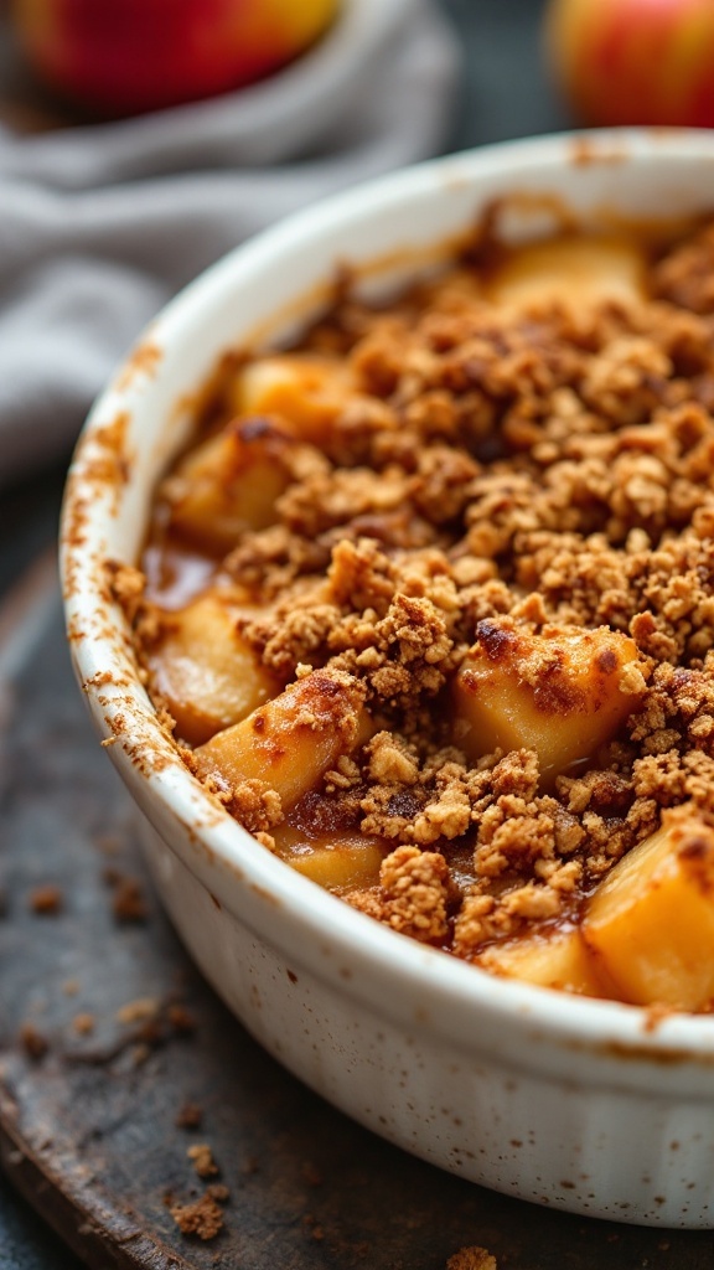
Prompt: I'd like to know how much farther the point at (109, 972) is than the point at (397, 826) from where the camera is. Report lengths in cm. Answer in a sentence.
Response: With the point at (397, 826) set to zero depth, the point at (109, 972) sits at 5.8 centimetres.

Prompt: Checking: how far is the point at (567, 630) from my camera right now? Report lengths in cm. Answer in a sentence.
Response: The point at (567, 630) appears at a camera distance of 36.4 centimetres.

Prompt: Tell me how far into the scene the baked apple chunk at (546, 691) sits, measured from the camera. Report lengths in cm. Answer in a sentence.
Response: The distance from the camera to the baked apple chunk at (546, 691) is 35.3 centimetres.

Prompt: How far does the point at (105, 1043) lie from the point of view of this shot? Report lengths in cm. Answer in a sentence.
Response: The point at (105, 1043) appears at a camera distance of 39.7 centimetres.

Prompt: Checking: how far is the baked apple chunk at (546, 691) from the point at (109, 972)? Report lengths in cm. Answer in a sentence.
Response: Measured point to point, the baked apple chunk at (546, 691) and the point at (109, 972) are 11.2 centimetres apart.

